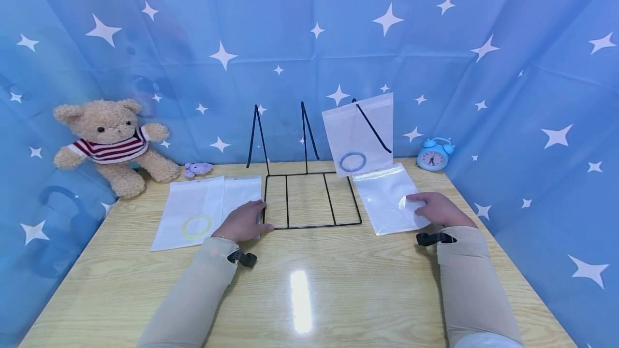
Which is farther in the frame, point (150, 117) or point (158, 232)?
point (150, 117)

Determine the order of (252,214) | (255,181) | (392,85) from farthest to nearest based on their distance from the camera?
(255,181)
(392,85)
(252,214)

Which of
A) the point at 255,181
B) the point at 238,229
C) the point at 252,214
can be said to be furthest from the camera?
the point at 255,181

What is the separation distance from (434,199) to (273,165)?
1.593 ft

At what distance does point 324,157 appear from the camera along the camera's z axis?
0.774 meters

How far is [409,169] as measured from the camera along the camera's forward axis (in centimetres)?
77.8

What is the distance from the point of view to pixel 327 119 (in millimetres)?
516

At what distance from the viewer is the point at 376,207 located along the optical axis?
2.083ft

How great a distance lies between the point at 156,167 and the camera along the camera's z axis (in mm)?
675

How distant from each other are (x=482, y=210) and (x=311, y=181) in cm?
48.5

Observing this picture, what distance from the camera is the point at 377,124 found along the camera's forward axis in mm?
517

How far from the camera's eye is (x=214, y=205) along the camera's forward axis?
634 mm

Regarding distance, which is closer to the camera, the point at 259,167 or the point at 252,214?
the point at 252,214

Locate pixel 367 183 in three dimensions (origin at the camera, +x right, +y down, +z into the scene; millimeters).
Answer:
(194, 31, 689)

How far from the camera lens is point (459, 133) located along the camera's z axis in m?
0.680

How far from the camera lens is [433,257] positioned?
0.525 meters

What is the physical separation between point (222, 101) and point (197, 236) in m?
0.393

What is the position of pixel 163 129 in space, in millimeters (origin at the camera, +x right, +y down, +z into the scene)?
(-393, -141, 645)

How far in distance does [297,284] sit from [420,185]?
491 mm

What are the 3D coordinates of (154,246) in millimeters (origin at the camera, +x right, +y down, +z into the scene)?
(-351, 191, 539)

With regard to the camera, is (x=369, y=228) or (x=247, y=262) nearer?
(x=247, y=262)

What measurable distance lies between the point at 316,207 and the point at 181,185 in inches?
16.00

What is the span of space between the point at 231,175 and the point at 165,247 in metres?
0.283
